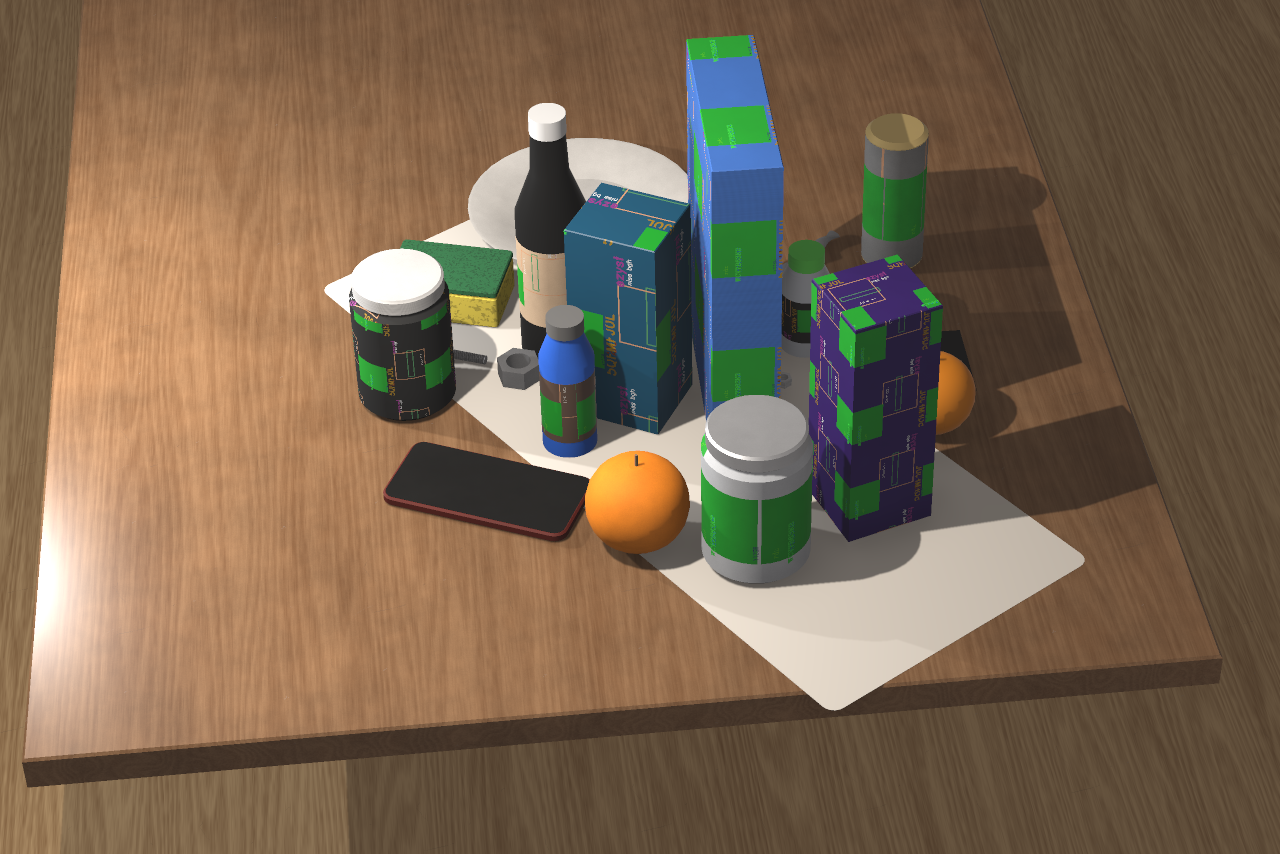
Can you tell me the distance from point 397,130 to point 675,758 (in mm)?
816

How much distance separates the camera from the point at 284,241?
103.08 inches

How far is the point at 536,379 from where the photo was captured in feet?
8.053

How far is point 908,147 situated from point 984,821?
91.8 cm

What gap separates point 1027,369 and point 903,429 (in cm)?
24.8

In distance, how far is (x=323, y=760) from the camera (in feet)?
7.098

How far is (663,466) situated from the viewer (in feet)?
7.423

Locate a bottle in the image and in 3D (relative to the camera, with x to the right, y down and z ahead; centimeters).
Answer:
(567, 385), at (-5.7, -3.3, 233.4)

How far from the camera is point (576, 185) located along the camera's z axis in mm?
2392

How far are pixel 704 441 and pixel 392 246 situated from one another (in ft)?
1.633

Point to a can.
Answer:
(894, 188)

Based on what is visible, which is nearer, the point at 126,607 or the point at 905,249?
the point at 126,607

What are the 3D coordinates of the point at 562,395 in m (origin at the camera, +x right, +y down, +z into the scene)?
(-0.061, -0.025, 2.341)

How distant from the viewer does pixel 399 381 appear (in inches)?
94.01

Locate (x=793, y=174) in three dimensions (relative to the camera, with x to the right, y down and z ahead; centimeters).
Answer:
(13.8, -22.8, 268.3)

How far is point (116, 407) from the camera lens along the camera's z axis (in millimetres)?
2443

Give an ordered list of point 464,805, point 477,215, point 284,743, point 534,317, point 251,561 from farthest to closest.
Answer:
point 464,805 → point 477,215 → point 534,317 → point 251,561 → point 284,743

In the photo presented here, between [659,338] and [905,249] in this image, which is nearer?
[659,338]

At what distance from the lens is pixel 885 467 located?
226.4 cm
